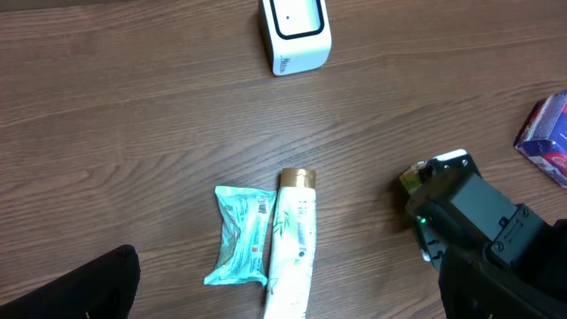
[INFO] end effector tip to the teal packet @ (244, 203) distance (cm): 29.1
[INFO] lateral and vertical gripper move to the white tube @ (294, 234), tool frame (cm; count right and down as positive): [+1.2, +17.4]
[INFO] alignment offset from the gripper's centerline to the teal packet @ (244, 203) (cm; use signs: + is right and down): [-5.3, +14.6]
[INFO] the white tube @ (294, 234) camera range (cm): 36.7
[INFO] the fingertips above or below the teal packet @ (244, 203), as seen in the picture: below
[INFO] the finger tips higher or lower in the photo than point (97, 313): higher
